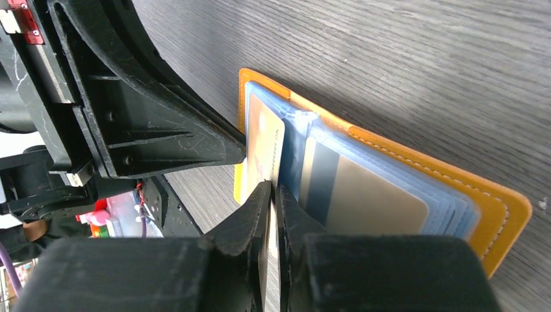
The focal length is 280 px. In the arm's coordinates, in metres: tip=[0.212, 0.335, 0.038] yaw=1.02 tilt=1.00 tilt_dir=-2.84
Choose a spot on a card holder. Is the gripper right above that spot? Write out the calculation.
Card holder: at (503, 206)
Where the gripper would land: (303, 178)
Gap right in the image ≈ 0.093 m
Gap up in the image ≈ 0.021 m (as if seen from straight overhead; perspective puts the point's pixel below the landing spot)
Image right, in the arm's axes = (cos(yaw), sin(yaw)) = (cos(1.02), sin(1.02)) = (0.523, 0.852)
Image up, in the arm's axes = (-sin(yaw), cos(yaw)) = (-0.852, 0.523)
Move = gap right × image right + gap up × image up = 0.093 × (0.523, 0.852) + 0.021 × (-0.852, 0.523) = (0.031, 0.090) m
New position = tip + move = (0.212, 0.335) + (0.031, 0.090) = (0.243, 0.425) m
Length of the move = √(0.031² + 0.090²) = 0.095 m
Lined up (within 0.02 m)? 0.095 ≥ 0.02, so no
